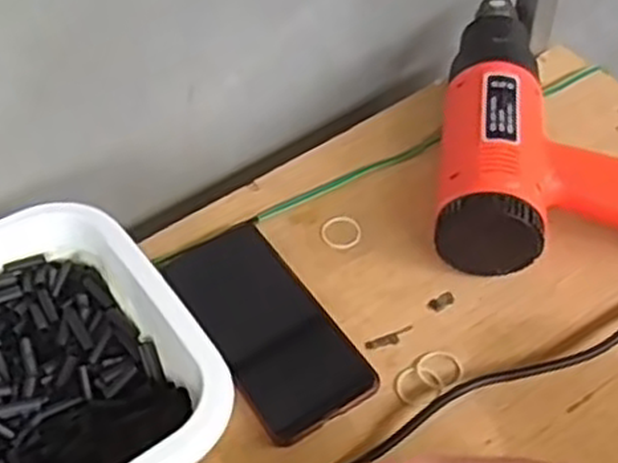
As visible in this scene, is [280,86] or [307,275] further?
[280,86]

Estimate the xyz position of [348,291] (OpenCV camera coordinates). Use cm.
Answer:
(2.7, 4.1, 57.1)

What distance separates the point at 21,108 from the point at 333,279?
244mm

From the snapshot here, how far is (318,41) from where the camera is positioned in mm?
705

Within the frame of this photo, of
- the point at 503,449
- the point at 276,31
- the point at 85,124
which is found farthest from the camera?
the point at 276,31

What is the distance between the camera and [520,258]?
0.552m

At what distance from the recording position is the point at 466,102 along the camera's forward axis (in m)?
0.609

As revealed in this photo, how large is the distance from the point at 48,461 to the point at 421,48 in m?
0.514

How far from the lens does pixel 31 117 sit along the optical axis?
0.571 metres

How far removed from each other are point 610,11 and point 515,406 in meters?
0.632

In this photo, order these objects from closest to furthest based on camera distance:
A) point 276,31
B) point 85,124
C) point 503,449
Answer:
point 503,449 → point 85,124 → point 276,31

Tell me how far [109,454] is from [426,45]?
50.4 centimetres

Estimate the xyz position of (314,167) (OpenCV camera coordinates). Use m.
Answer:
(0.005, -0.050, 0.660)

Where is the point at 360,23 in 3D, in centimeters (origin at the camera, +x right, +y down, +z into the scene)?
(4.4, -18.0, 72.2)

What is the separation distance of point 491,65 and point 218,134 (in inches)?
8.87

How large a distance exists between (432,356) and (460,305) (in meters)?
0.045

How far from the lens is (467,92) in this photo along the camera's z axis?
614 mm

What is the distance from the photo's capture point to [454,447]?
1.619 feet

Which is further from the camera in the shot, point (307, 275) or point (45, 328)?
point (307, 275)

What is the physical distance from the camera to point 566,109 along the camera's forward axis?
0.697 metres

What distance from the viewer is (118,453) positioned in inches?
17.95

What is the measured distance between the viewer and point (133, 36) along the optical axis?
0.589 meters
